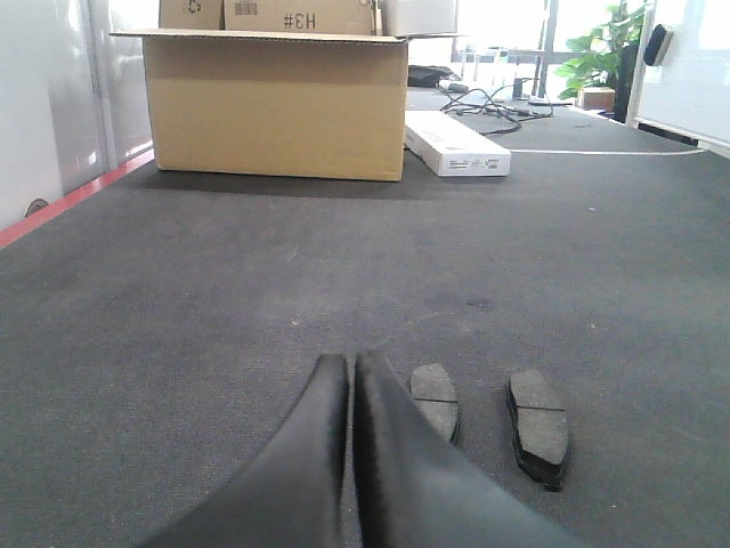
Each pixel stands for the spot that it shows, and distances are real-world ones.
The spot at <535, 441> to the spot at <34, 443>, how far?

31.7 cm

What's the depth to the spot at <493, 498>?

7.1 cm

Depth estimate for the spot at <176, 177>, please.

100.8 cm

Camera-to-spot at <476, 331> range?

51.4 cm

